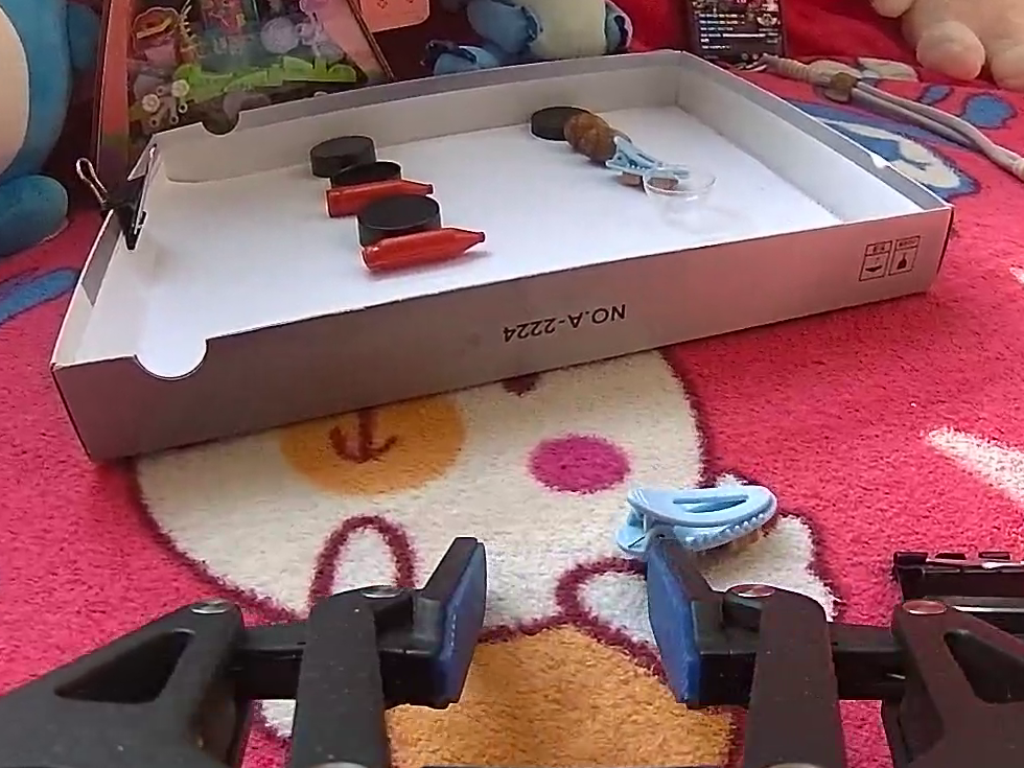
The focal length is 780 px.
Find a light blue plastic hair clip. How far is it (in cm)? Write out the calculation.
Pixel: (697, 517)
Opposite edges: (623, 525), (773, 515)
Size in the image = √((773 - 623)² + (525 - 515)²) = 150 px
True size ≈ 3.6 cm
Depth = focal length × true size / size in the image = 780 × 3.6 / 150 = 18.7 cm
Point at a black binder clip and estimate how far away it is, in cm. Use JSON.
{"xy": [124, 193], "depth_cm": 27.6}
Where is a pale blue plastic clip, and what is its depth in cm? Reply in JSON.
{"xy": [645, 162], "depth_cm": 33.8}
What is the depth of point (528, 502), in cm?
19.3
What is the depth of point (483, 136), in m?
0.399
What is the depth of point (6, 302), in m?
0.275
